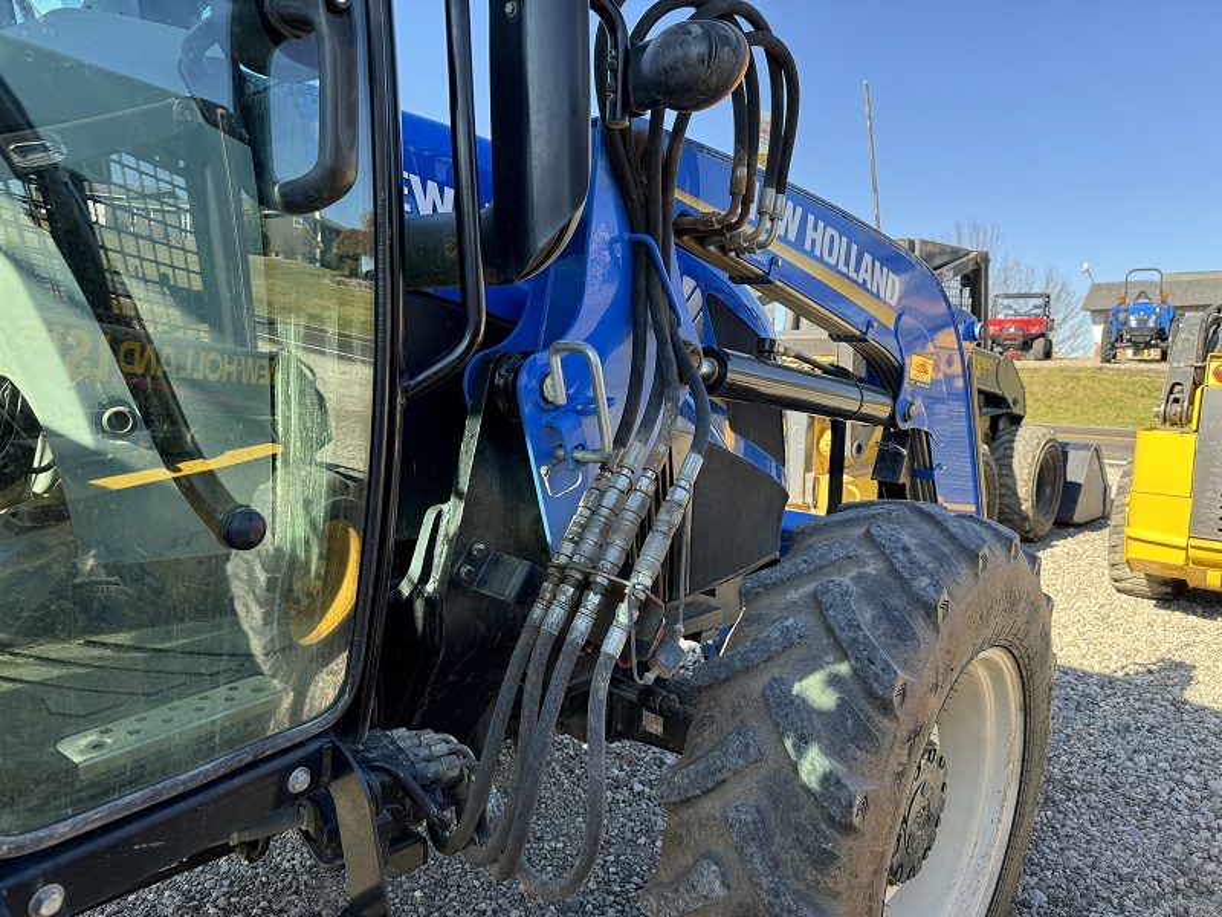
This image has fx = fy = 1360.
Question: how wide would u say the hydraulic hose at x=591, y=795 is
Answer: around 0.02 m

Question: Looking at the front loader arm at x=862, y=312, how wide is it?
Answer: around 0.26 m

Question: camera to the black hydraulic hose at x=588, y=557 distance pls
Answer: around 1.98 m

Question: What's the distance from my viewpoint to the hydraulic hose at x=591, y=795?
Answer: around 1.92 m

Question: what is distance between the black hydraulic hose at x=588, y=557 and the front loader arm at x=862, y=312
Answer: around 1.37 m

